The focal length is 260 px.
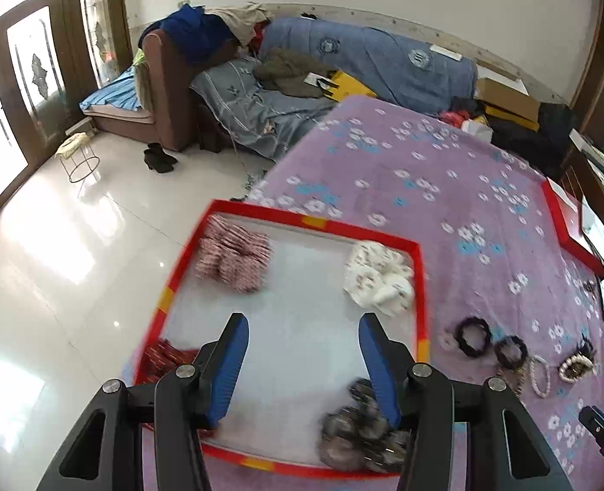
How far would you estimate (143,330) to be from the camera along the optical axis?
97.1 centimetres

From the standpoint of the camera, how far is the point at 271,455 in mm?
180

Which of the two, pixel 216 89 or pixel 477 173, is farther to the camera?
pixel 216 89

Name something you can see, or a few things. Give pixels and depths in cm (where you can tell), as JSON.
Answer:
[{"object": "small stool", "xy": [77, 153]}, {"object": "glossy tiled floor", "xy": [70, 264]}, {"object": "red-rimmed tray", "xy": [422, 290], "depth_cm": 27.4}, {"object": "purple flowered bedspread", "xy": [435, 170], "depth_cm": 45.5}]

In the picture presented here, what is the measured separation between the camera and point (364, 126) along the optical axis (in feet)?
1.71

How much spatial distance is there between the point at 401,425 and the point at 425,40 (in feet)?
6.38

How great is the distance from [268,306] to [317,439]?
0.470ft

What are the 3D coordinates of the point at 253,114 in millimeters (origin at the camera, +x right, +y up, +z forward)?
(-261, 702, 1283)

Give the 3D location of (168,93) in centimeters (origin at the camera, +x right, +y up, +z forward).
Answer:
(-82.6, 94.1, 128.8)

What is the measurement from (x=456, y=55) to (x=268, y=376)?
183.7cm

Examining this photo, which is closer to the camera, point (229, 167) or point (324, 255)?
point (324, 255)

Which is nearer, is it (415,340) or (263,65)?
(415,340)

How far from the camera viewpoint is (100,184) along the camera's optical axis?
1537 millimetres

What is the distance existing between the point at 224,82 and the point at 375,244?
1529mm

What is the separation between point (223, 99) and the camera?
1.32 meters

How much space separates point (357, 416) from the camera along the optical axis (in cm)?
17.4

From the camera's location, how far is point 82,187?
5.007 ft

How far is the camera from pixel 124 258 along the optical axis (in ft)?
3.88
